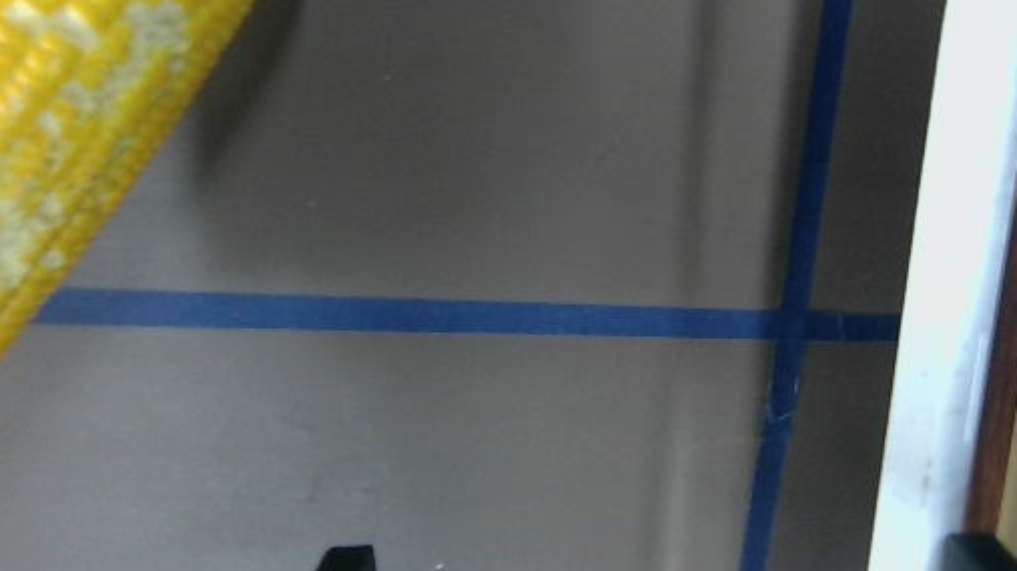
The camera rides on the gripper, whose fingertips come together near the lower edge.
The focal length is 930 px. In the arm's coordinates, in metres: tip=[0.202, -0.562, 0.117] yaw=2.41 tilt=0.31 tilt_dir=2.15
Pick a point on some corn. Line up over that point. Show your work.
Corn: at (83, 35)
Spot straight below the gripper: (499, 345)
Gap right in the image ~ -0.092 m
Gap up in the image ~ 0.092 m
Image right, in the arm's axes = (cos(yaw), sin(yaw)) = (cos(2.41), sin(2.41)) = (-0.744, 0.668)
Image up, in the arm's axes = (-sin(yaw), cos(yaw)) = (-0.668, -0.744)
Move = gap right * image right + gap up * image up = -0.092 * (-0.744, 0.668) + 0.092 * (-0.668, -0.744) = (0.007, -0.130) m
New position = tip + move = (0.202, -0.562) + (0.007, -0.130) = (0.209, -0.692) m
Distance to move = sqrt(0.007**2 + (-0.130)**2) = 0.130 m
Lined up already (within 0.02 m)? 0.130 >= 0.02, so no
